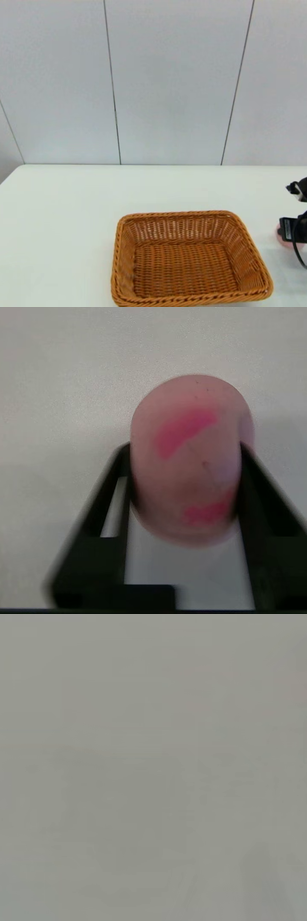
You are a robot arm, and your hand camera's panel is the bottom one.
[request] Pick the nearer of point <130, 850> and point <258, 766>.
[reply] point <130, 850>
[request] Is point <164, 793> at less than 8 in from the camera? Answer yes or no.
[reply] No
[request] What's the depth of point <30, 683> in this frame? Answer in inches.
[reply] I'd say 18 in.
